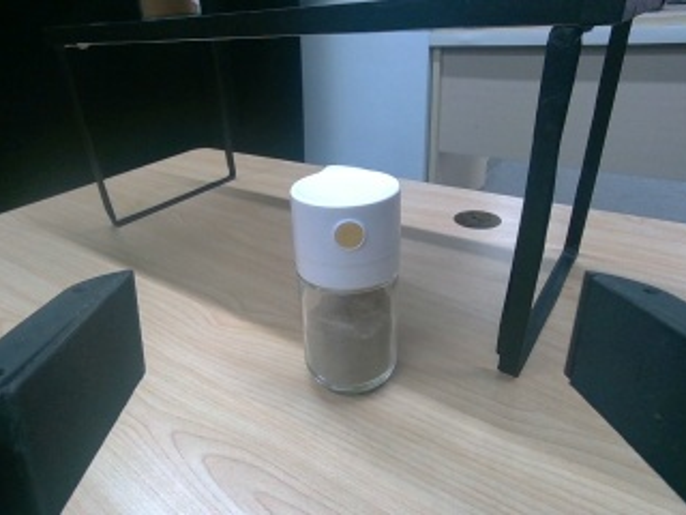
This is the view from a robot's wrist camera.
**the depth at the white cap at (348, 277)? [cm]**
28.7 cm from the camera.

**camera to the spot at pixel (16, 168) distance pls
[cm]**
About 93.4 cm.

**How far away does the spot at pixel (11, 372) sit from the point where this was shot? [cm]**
5.9 cm or so.

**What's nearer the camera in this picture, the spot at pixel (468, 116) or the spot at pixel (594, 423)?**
The spot at pixel (594, 423) is nearer the lens.

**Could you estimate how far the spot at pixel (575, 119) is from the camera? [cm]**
About 157.4 cm from the camera.

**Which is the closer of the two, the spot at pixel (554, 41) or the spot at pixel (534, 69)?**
It looks like the spot at pixel (554, 41) is nearer.

